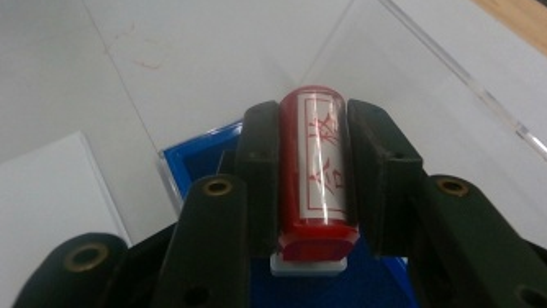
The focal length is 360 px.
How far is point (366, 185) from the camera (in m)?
0.079
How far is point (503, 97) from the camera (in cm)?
26.2
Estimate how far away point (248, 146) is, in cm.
8.0
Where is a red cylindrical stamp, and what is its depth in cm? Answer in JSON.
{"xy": [318, 236], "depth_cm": 7.8}
